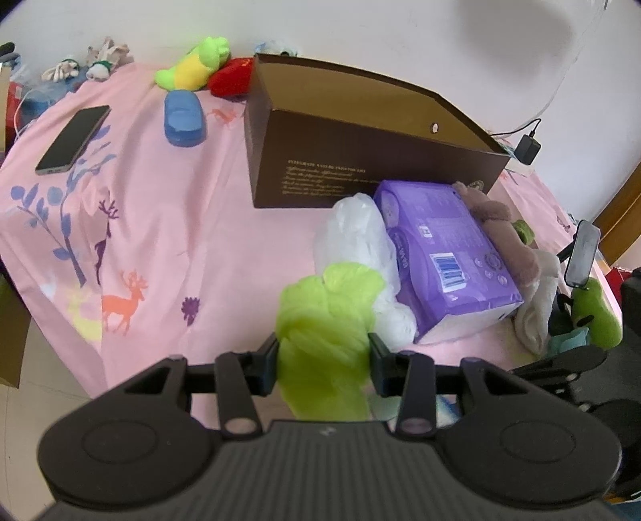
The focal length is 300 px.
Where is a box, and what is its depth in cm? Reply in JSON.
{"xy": [457, 286], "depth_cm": 21.5}
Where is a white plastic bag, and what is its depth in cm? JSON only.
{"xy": [355, 234], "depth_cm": 24.1}
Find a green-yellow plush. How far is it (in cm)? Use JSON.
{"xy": [325, 315], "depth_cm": 12.8}
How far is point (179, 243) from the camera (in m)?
0.273
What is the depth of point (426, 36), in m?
0.521
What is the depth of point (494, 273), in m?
0.232
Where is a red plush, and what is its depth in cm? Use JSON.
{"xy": [230, 80], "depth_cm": 43.0}
